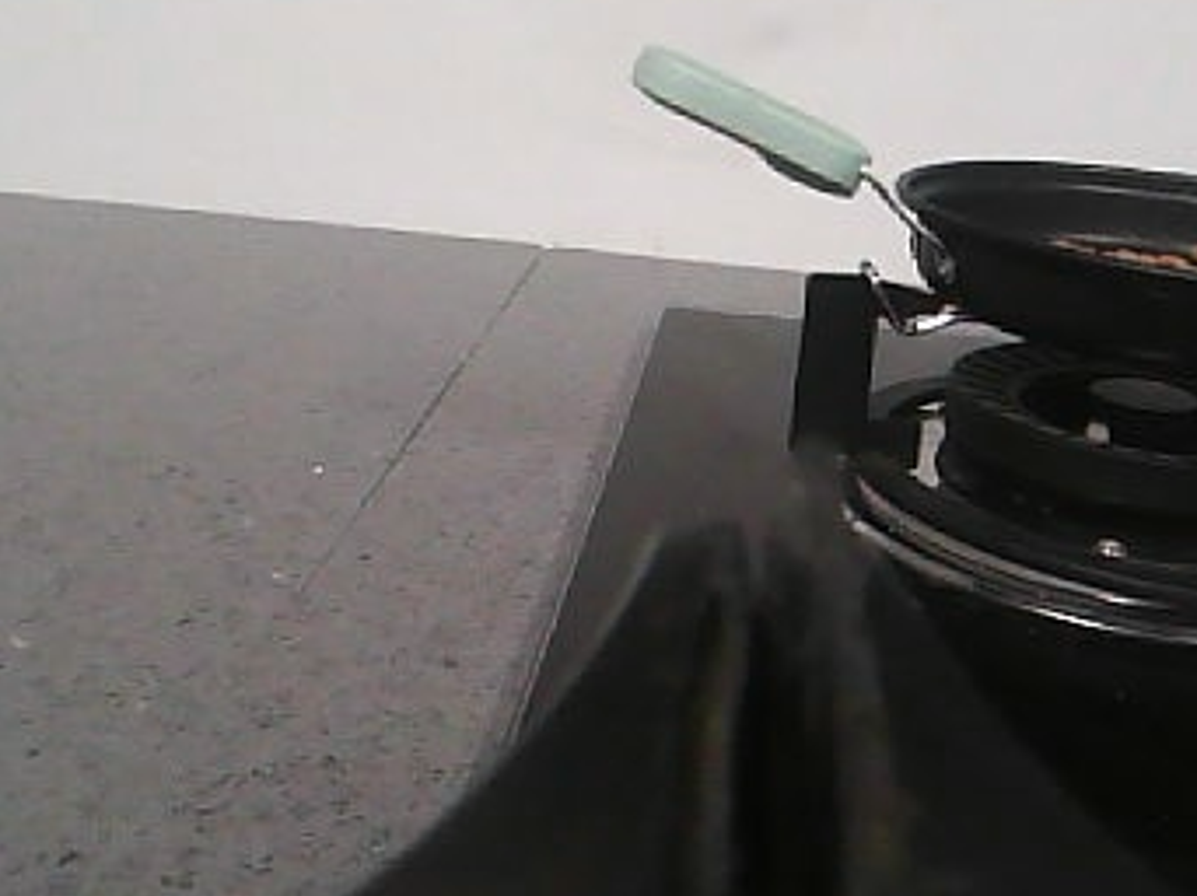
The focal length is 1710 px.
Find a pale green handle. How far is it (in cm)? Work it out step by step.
Position in the image: (820, 155)
Edge pixels: (638, 65), (864, 178)
Size in the image = √((864 − 638)² + (178 − 65)²) = 253 px
Actual size ≈ 6.2 cm
Distance = focal length × actual size ÷ size in the image = 1710 × 6.2 ÷ 253 = 41.9 cm
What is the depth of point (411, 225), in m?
0.751
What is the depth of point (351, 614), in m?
0.390
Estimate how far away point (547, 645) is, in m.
0.379
